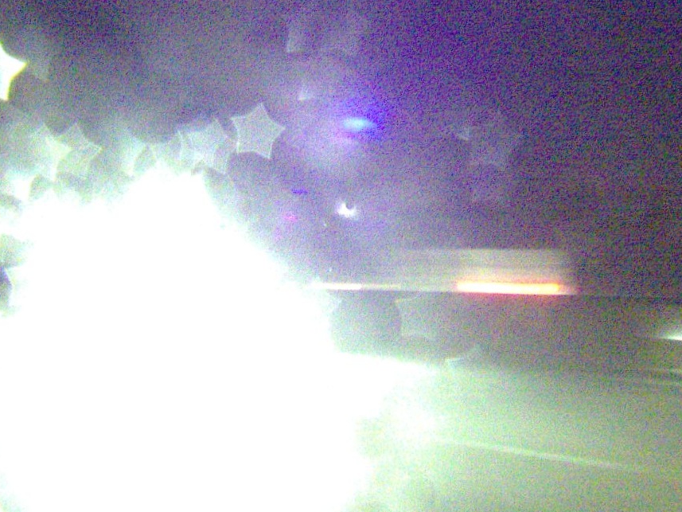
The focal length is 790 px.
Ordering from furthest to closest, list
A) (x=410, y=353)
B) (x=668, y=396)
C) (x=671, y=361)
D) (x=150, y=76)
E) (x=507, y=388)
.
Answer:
(x=410, y=353) → (x=507, y=388) → (x=671, y=361) → (x=668, y=396) → (x=150, y=76)

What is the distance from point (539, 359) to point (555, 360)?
0.20 metres

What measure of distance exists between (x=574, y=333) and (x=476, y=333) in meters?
1.32

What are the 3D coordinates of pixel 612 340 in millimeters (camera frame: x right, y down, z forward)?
(3361, 1027, 10425)

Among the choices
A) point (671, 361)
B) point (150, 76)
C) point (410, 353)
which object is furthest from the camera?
point (410, 353)

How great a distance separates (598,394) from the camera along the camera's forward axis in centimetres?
883

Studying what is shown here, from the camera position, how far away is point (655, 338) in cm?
1018

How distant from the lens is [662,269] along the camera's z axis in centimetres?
1020

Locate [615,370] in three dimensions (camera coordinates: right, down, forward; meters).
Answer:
(3.34, 1.36, 10.23)

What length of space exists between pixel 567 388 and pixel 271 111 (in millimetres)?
8693

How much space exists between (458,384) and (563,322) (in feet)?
6.16

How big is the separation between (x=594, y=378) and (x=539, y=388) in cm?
85

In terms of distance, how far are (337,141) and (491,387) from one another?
35202 millimetres

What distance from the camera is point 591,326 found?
34.8 ft

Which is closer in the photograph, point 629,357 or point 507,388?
point 629,357

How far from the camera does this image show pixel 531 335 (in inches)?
434

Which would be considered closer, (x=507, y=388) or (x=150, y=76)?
(x=150, y=76)

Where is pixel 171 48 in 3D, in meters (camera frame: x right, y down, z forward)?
(-0.47, -0.56, 2.15)

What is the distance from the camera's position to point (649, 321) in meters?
10.3

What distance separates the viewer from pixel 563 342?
35.3 feet

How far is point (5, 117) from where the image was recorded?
9.70ft

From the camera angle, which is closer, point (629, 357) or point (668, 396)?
point (668, 396)

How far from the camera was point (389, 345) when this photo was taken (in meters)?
12.0
